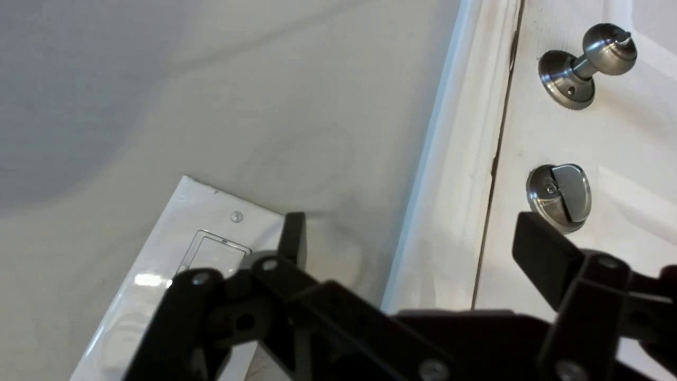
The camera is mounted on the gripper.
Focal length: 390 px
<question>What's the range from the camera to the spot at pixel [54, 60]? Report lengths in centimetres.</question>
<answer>About 23.9 cm from the camera.</answer>
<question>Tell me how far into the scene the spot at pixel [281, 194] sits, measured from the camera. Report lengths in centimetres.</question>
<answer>Estimated at 25.7 cm.</answer>
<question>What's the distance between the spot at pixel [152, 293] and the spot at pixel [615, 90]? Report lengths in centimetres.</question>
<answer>roughly 50.7 cm</answer>
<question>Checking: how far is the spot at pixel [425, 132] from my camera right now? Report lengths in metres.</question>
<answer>Roughly 0.317 m.</answer>
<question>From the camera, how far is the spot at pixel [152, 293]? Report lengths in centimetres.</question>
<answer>About 21.3 cm from the camera.</answer>
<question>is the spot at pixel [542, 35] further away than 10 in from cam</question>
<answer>yes</answer>
